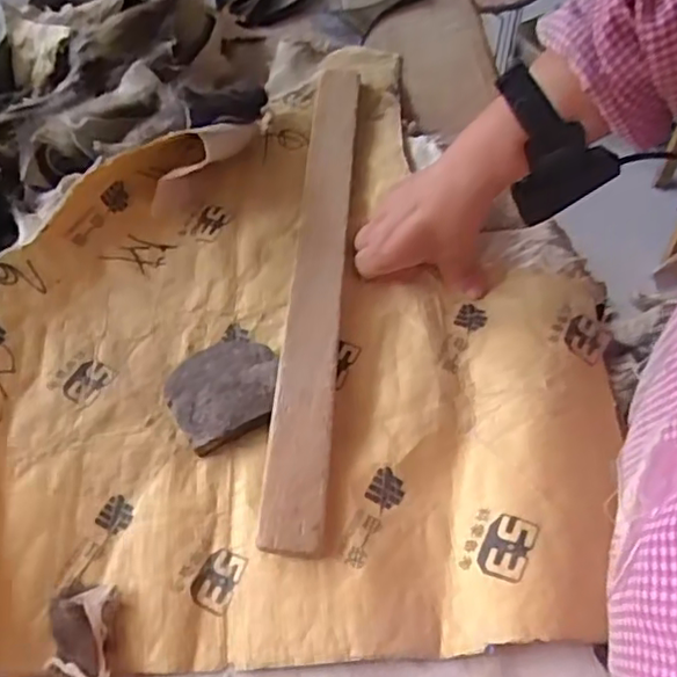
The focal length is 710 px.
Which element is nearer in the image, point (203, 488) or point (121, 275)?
point (203, 488)

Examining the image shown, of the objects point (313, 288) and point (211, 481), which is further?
point (313, 288)

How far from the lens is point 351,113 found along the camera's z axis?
2.344 ft

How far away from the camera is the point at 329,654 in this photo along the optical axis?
0.414 m

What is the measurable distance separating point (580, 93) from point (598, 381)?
200 mm

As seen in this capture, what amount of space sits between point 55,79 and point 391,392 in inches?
19.29

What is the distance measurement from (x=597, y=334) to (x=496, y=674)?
0.266 metres

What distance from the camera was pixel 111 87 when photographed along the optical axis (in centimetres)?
71.5

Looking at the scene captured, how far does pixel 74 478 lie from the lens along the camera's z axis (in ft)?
1.614

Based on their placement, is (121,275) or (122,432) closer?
(122,432)

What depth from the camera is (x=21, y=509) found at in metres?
0.473

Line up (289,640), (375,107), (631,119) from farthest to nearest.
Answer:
(375,107) > (631,119) > (289,640)

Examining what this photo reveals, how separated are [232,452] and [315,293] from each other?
0.142 meters

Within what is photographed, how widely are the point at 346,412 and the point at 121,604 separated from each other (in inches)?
8.08

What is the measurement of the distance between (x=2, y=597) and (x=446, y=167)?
42.4cm

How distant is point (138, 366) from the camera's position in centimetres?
55.6

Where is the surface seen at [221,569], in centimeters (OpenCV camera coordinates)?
(-7.8, 15.4, 45.8)

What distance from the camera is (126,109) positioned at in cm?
67.9

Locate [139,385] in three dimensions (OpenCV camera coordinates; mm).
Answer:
(-156, 37, 546)

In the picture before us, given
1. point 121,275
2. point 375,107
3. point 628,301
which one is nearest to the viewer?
point 121,275

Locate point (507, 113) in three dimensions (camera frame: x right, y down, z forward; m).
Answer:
(0.111, -0.149, 0.500)

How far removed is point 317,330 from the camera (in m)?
0.541

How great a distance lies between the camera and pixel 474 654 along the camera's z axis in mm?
414
